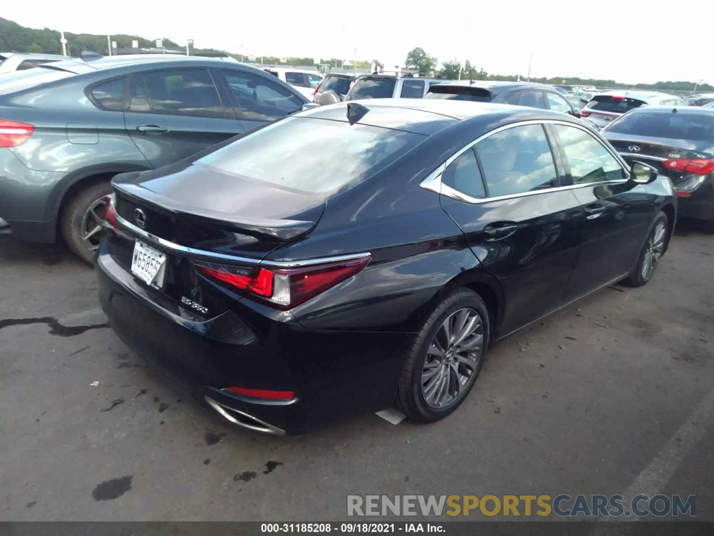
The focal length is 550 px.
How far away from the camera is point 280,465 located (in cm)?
258

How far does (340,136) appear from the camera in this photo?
3078 millimetres

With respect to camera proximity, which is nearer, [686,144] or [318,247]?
[318,247]

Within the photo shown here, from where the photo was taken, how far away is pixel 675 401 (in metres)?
3.34

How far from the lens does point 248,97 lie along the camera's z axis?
17.7 ft

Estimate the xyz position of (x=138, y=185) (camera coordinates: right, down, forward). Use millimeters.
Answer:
(-1102, -418, 2791)

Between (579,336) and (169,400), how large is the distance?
2924mm

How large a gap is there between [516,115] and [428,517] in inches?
91.4

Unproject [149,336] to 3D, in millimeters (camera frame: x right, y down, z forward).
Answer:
(-969, 320, 2576)

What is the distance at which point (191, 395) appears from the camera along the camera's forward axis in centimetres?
250

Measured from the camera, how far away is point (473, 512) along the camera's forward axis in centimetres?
241

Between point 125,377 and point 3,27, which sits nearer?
point 125,377

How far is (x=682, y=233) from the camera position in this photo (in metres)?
7.43

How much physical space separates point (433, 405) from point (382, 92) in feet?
28.8

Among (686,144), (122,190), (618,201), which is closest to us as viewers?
(122,190)

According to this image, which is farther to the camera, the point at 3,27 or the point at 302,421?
the point at 3,27

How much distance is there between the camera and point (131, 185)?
2.78 m

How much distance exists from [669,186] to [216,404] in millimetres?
4611

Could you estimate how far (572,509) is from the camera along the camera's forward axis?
8.07 ft

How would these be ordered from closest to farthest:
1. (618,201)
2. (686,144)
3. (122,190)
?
(122,190)
(618,201)
(686,144)

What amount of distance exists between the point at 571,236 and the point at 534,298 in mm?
488

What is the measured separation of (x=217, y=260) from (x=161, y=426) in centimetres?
108

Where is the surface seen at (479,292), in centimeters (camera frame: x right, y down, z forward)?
(67, 13, 304)
